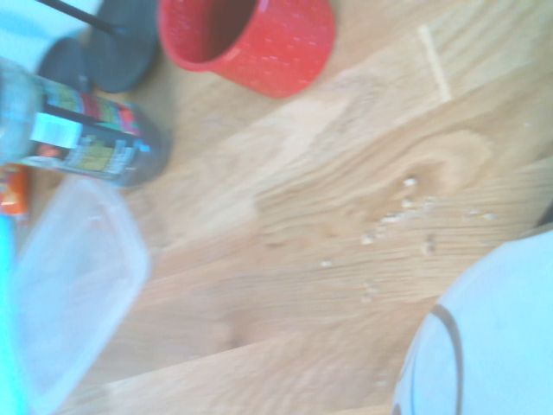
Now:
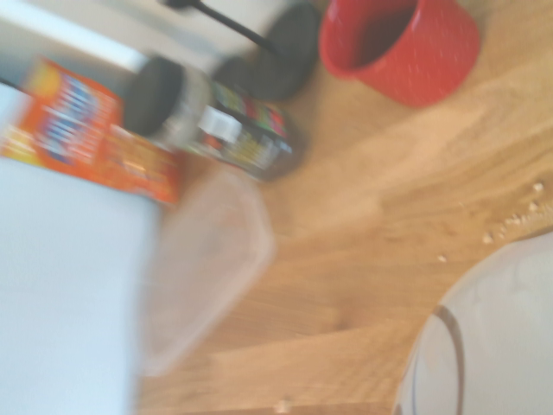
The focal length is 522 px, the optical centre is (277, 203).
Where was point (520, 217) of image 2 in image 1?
[395, 215]
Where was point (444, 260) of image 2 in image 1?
[328, 265]
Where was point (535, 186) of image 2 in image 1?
[406, 181]
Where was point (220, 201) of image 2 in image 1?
[80, 210]
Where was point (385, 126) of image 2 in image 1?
[249, 119]
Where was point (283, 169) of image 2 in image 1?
[145, 174]
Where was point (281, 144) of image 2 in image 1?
[136, 144]
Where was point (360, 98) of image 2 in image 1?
[218, 87]
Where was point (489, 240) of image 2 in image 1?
[368, 241]
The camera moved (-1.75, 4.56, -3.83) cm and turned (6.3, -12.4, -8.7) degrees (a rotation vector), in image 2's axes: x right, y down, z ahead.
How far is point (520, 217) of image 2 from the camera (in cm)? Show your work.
Match in image 1: (395, 215)
Lens distortion: small
Corrected for the turn = (395, 215) rotated by (-6.3, 12.4, 8.7) degrees = (516, 304)
Parallax in y = 304 - 217 = 87 px
Pixels from centre = 304 - 203 = 101 px
Depth = (focal length * move down - pixels from centre * move ahead) / parallax = (522 * 4.56 - 101 * (-3.83)) / 87 = (2380.32 - (-386.83)) / 87 = 2767.15 / 87 = 31.8 cm
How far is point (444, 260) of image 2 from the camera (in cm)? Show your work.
Match in image 1: (328, 265)
Lens distortion: small
Corrected for the turn = (328, 265) rotated by (-6.3, 12.4, 8.7) degrees = (433, 345)
Parallax in y = 345 - 260 = 85 px
Pixels from centre = 345 - 203 = 142 px
Depth = (focal length * move down - pixels from centre * move ahead) / parallax = (522 * 4.56 - 142 * (-3.83)) / 85 = (2380.32 - (-543.86)) / 85 = 2924.18 / 85 = 34.4 cm
